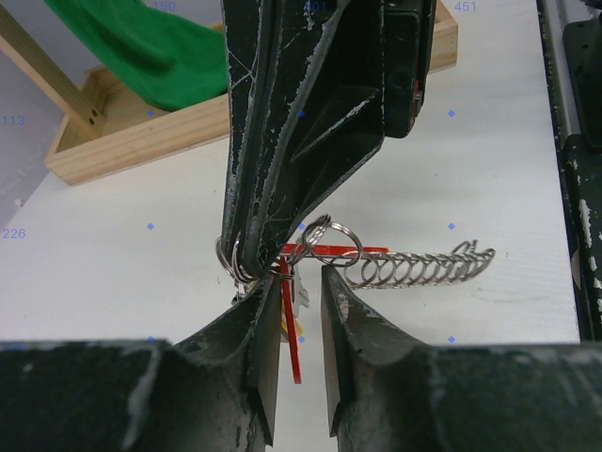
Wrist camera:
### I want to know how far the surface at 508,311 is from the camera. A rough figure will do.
28 cm

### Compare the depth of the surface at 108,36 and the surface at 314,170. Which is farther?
The surface at 108,36

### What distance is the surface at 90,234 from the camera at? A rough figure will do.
47 cm

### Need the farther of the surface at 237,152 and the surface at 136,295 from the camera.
The surface at 136,295

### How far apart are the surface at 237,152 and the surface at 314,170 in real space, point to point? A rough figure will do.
3 cm

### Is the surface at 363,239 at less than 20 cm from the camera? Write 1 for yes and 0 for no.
0

